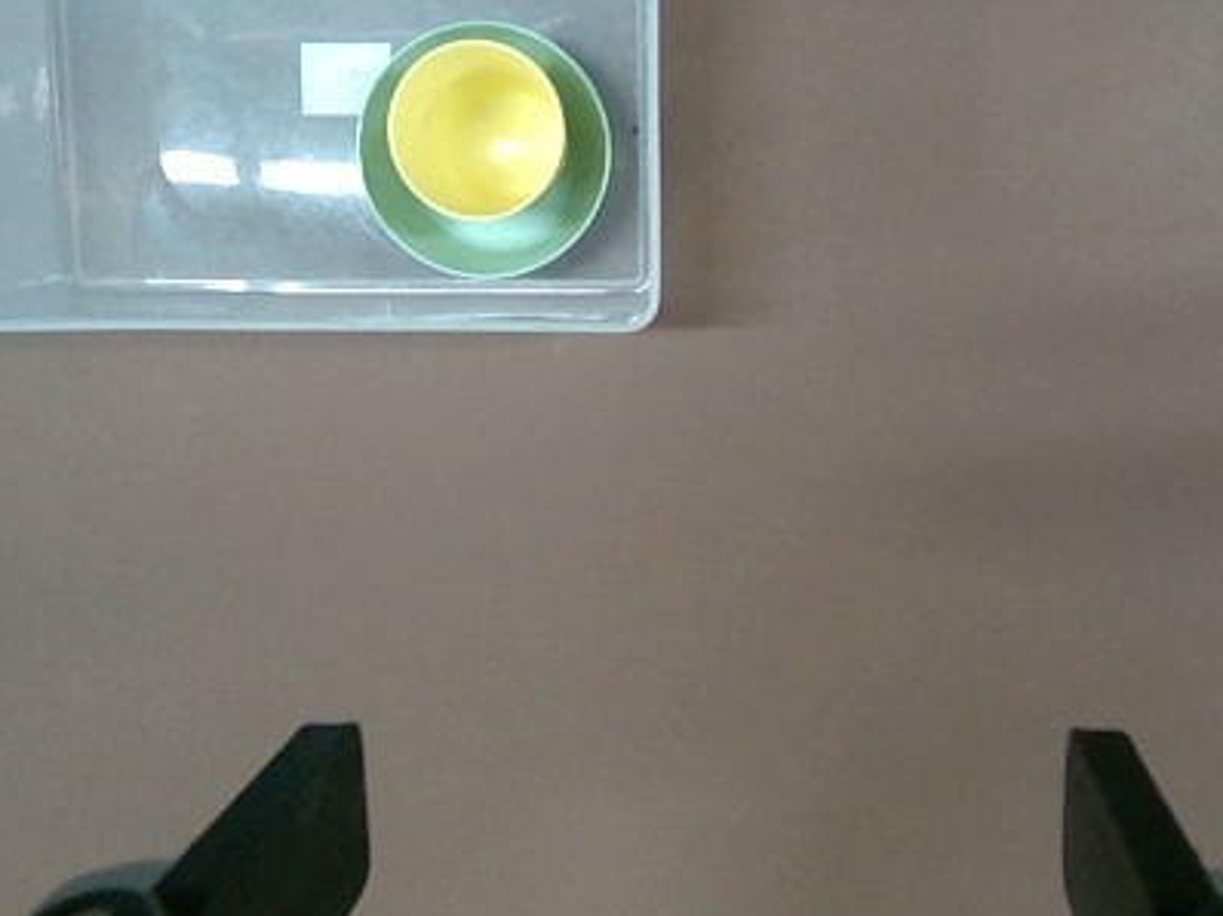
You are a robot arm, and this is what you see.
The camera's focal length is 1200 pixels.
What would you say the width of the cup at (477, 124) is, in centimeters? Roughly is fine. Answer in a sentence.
A gripper closing on the cup at (477, 124) needs an opening of about 8 cm.
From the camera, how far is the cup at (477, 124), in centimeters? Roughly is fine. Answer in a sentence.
The cup at (477, 124) has a depth from the camera of 56 cm.
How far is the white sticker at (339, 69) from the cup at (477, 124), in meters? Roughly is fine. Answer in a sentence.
The 3D distance between the white sticker at (339, 69) and the cup at (477, 124) comes to 0.10 m.
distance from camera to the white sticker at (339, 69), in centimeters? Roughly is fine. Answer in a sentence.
Along the camera's viewing axis, the white sticker at (339, 69) is 60 cm out.
